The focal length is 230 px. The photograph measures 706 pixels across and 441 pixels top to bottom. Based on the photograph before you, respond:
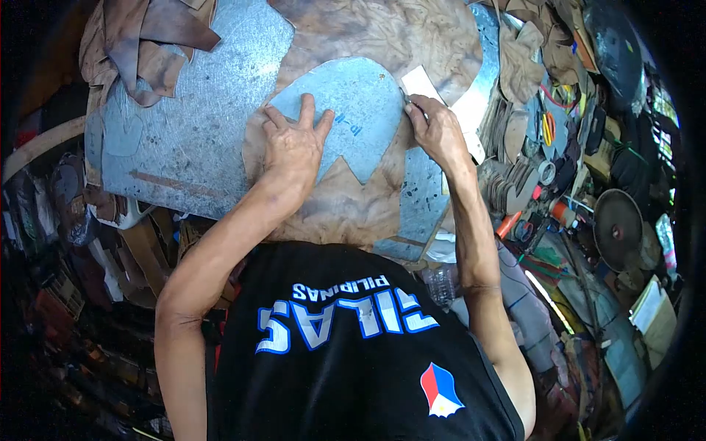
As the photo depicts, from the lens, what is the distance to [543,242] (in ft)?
2.488

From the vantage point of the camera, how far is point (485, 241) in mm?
303

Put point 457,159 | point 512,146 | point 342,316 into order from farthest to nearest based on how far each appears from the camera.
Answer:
point 512,146 > point 457,159 > point 342,316

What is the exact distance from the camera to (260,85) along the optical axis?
11.31 inches

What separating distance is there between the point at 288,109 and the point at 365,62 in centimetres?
14.6

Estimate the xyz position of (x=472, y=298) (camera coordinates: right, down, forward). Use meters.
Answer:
(0.212, 0.131, 0.321)

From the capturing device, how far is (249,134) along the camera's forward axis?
12.61 inches

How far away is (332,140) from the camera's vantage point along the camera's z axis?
35.6 centimetres

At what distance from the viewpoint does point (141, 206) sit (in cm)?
62.7

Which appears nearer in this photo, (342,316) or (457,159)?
(342,316)

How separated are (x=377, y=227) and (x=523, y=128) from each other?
0.431 meters

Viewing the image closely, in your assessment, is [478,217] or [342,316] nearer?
[342,316]

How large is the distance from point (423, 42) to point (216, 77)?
0.351 meters

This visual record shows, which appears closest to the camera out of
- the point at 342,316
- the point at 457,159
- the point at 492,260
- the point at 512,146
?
the point at 342,316

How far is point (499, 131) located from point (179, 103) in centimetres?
64.4

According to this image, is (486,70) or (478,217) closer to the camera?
(478,217)

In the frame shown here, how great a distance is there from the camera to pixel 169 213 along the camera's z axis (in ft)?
3.991

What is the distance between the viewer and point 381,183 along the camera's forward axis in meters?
0.409

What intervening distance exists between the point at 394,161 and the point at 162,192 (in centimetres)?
44.6

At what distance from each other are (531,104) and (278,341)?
0.747m

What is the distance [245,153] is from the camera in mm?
331

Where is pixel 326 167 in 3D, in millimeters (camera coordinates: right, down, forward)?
(-34, -90, 376)

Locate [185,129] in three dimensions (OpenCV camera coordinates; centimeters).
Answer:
(-27.2, -15.5, 28.7)
